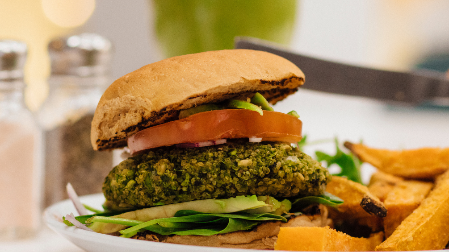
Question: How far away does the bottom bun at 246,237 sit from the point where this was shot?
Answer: 31.5cm

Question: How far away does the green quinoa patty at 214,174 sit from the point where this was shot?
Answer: 31.0cm

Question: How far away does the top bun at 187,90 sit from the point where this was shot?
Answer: 30.6cm

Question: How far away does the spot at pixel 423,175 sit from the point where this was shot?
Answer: 37.2cm

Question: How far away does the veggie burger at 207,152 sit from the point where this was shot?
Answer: 31.7cm

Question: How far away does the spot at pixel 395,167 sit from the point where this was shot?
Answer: 37.8cm

